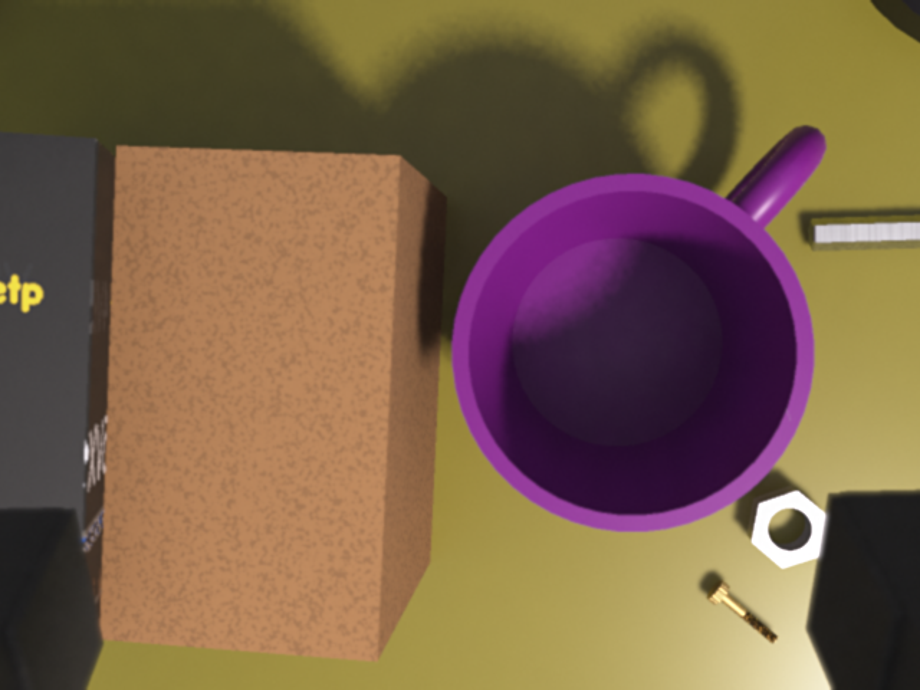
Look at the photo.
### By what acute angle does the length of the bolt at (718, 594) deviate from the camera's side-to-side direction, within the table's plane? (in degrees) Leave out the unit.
40

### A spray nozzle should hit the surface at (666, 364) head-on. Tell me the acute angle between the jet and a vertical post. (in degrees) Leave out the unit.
0

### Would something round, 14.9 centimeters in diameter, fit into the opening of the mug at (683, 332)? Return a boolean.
false

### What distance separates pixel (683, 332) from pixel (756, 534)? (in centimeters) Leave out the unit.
6.1

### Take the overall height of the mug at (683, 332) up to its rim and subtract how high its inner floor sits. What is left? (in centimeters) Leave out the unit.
7.5

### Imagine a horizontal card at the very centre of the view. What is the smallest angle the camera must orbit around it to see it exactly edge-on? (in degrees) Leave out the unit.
84

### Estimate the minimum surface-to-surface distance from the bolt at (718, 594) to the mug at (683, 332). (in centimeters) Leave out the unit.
4.1

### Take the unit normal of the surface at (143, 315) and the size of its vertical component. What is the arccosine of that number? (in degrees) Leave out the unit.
0

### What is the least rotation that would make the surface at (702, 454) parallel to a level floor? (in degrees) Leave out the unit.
85

